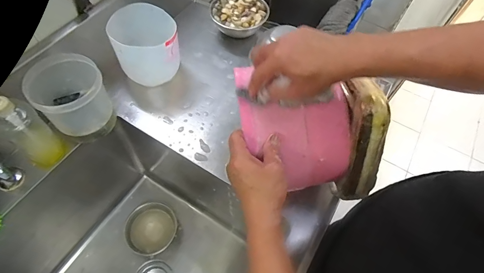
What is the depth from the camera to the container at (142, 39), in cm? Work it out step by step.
Opposite edges: (143, 2), (144, 86)
Physical size across the line of sight ≈ 21.5 cm
Size in the image = √((144 − 143)² + (86 − 2)²) = 84 px
Focal length ≈ 300 px
Distance = focal length × physical size ÷ size in the image = 300 × 21.5 ÷ 84 = 76.8 cm
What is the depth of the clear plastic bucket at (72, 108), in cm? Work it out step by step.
Opposite edges: (24, 96), (109, 96)
Physical size across the line of sight ≈ 19.1 cm
Size in the image = 109 − 24 = 85 px
Distance = focal length × physical size ÷ size in the image = 300 × 19.1 ÷ 85 = 67.4 cm
